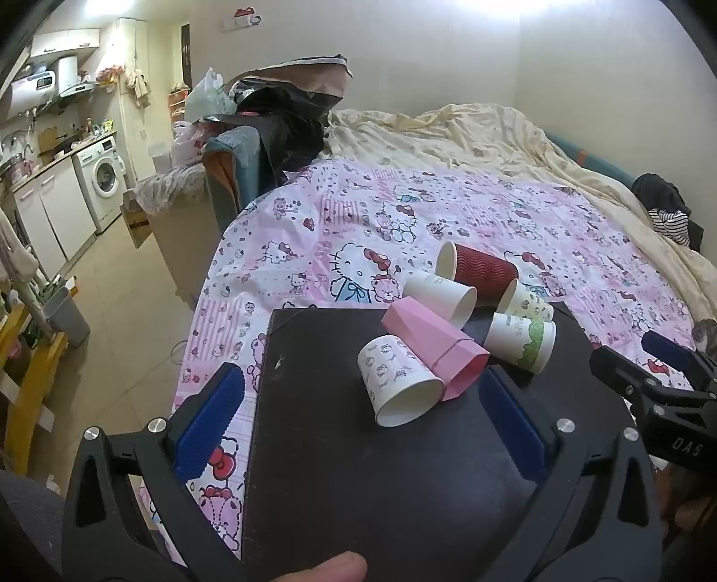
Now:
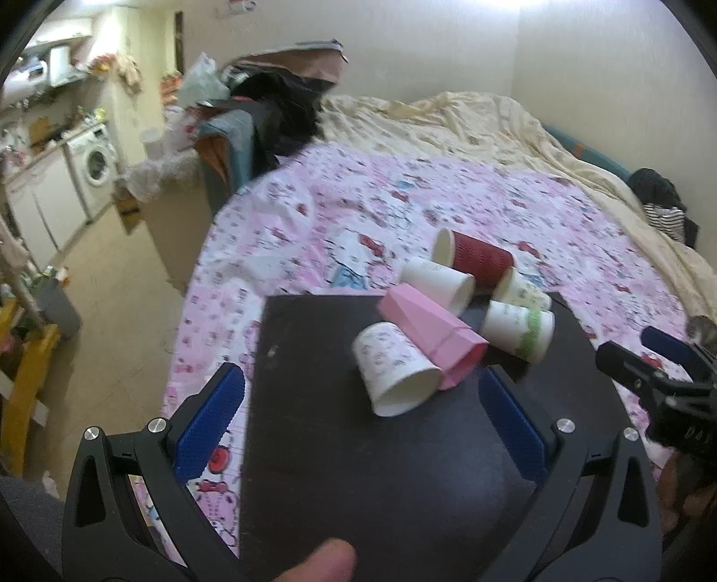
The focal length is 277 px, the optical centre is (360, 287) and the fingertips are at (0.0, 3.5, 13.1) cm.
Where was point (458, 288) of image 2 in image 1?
[460, 301]
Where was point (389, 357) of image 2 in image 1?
[391, 369]
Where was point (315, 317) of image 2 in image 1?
[320, 330]
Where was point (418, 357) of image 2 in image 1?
[419, 368]
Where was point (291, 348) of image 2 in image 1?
[296, 360]
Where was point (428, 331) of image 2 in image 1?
[430, 344]
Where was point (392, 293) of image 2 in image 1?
[396, 306]
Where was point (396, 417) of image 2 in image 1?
[399, 427]
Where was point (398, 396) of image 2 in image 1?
[400, 407]
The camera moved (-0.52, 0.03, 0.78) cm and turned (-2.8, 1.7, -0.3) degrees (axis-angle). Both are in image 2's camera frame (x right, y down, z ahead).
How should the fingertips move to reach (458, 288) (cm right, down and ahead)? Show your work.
In image 1: (460, 301)
Lens distortion: small
With the camera's turn undone = (460, 301) rotated by (2.8, -1.7, 0.3) degrees = (451, 288)
Shift in x = 451 − 458 = -7 px, too small to triangulate
Depth ≈ 29.8 cm
Right of the camera ≈ 11.0 cm
Down from the camera ≈ 0.2 cm
Offset = (right, down, depth) − fingertips = (11.0, 0.2, 29.8) − (0.0, 3.5, 13.1) = (11.0, -3.3, 16.7) cm
Between the fingers? no
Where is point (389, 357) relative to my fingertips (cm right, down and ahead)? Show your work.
In image 1: (391, 369)
Lens distortion: small
With the camera's turn undone = (391, 369) rotated by (2.8, -1.7, 0.3) degrees = (382, 354)
Shift in x = 382 − 389 = -7 px, too small to triangulate
Depth ≈ 23.1 cm
Right of the camera ≈ 2.5 cm
Down from the camera ≈ 6.1 cm
Offset = (right, down, depth) − fingertips = (2.5, 6.1, 23.1) − (0.0, 3.5, 13.1) = (2.5, 2.6, 10.0) cm
Between the fingers? no
